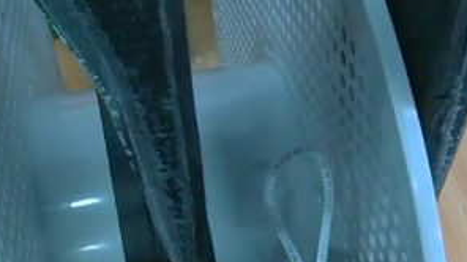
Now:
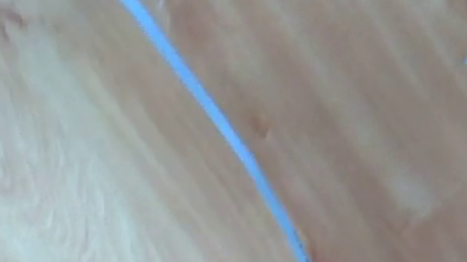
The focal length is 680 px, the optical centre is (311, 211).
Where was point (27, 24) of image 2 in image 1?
hidden
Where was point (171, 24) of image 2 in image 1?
out of view
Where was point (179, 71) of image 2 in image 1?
out of view
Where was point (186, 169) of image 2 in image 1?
out of view
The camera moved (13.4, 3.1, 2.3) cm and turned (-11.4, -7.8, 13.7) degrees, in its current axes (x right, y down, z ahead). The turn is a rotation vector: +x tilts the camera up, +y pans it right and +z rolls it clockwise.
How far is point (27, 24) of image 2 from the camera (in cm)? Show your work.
In image 1: hidden, so can't triangulate
Depth by eye ≈ 26.9 cm
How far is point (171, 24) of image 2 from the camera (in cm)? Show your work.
In image 1: out of view, so can't triangulate
Depth by eye ≈ 26.9 cm
